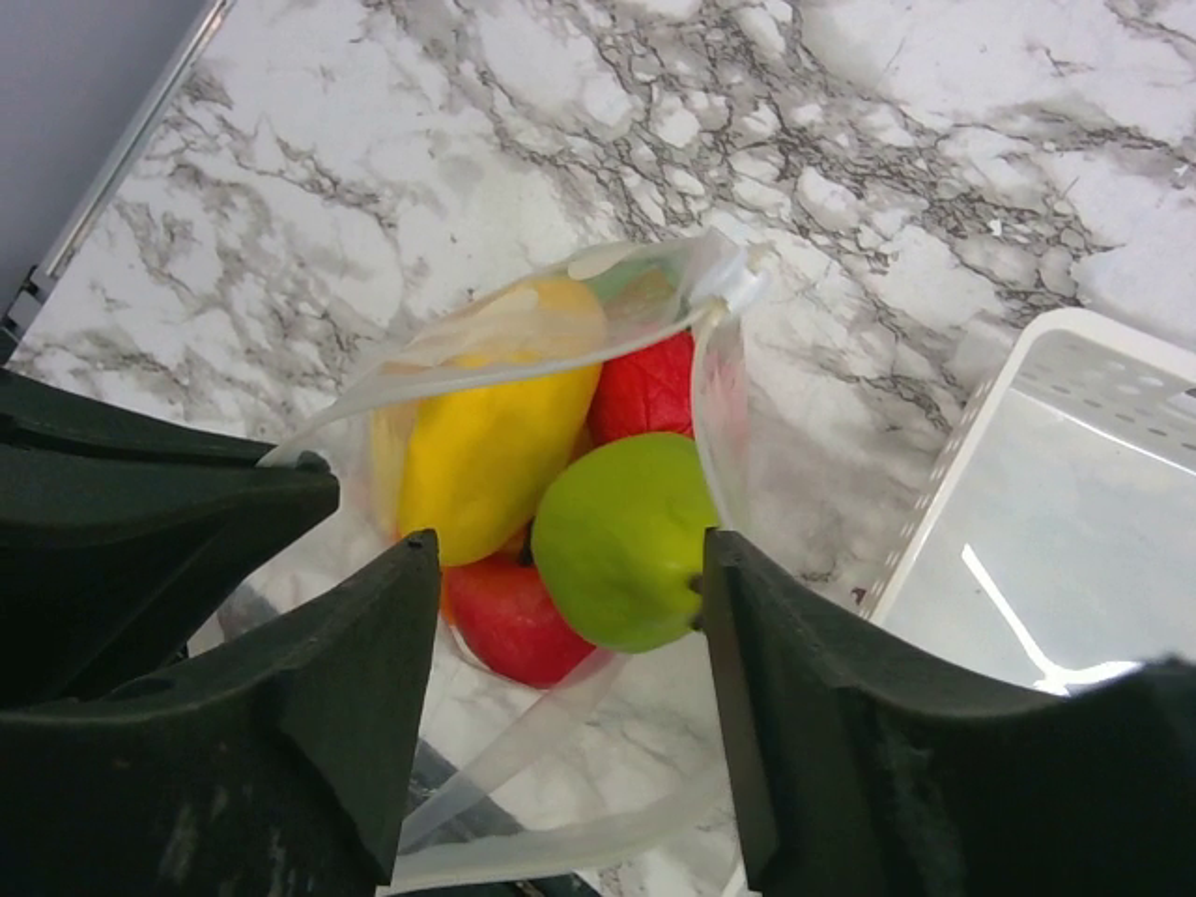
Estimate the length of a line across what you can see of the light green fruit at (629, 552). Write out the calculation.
Physical span ≈ 6.5 cm
Edge pixels: (598, 448), (658, 645)
Apparent span = √((658 − 598)² + (645 − 448)²) = 206 px
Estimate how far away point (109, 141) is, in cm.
50.4
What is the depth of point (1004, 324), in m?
0.361
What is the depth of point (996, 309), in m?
0.362
